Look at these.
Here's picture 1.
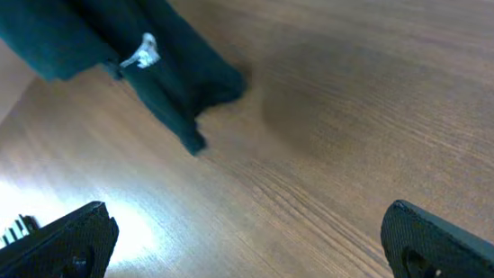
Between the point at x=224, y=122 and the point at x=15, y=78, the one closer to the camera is the point at x=224, y=122.
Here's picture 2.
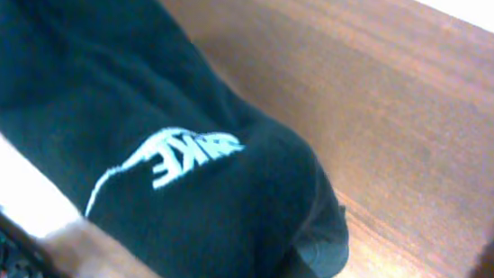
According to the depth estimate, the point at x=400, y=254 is 421 millimeters from the camera.
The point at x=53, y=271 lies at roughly 462 millimeters from the camera.
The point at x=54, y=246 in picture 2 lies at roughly 477 millimeters from the camera.
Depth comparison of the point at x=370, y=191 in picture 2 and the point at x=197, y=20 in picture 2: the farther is the point at x=197, y=20 in picture 2.
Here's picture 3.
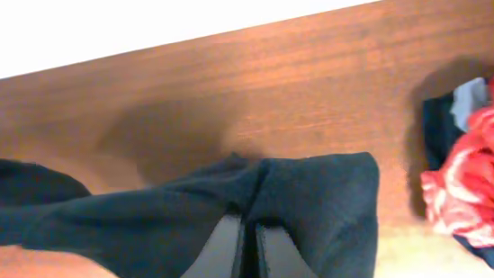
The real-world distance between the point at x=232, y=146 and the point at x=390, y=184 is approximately 280 millimeters.
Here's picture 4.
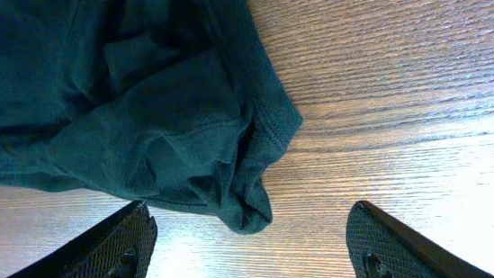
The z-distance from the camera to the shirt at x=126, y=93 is 187 millimeters.
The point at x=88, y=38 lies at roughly 192 millimeters from the camera.
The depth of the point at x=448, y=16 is 135 millimeters.
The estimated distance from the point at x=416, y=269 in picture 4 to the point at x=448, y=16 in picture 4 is 127 millimeters.
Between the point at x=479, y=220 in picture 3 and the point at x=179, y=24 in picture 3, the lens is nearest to the point at x=479, y=220 in picture 3.
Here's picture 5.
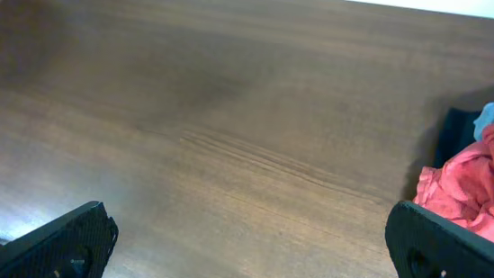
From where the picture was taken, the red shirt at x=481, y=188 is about 374 millimeters away.
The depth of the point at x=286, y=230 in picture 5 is 479 millimeters.
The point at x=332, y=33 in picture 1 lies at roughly 482 millimeters from the camera.
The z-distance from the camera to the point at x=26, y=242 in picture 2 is 485 millimeters.
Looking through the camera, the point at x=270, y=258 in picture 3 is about 62 millimeters away.
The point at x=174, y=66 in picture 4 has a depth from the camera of 175 millimeters.
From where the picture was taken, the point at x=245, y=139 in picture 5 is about 561 millimeters away.
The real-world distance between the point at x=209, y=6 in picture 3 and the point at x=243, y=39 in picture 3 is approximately 98 millimeters.
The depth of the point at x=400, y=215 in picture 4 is 168 millimeters.
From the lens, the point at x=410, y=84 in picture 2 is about 496 millimeters away.
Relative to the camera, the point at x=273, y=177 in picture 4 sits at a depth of 188 millimeters.
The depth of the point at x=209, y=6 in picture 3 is 561 millimeters.
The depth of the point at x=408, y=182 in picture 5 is 474 millimeters.
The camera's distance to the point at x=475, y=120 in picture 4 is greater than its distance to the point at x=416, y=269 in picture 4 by 82 millimeters.
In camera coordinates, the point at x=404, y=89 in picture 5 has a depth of 540 millimeters.
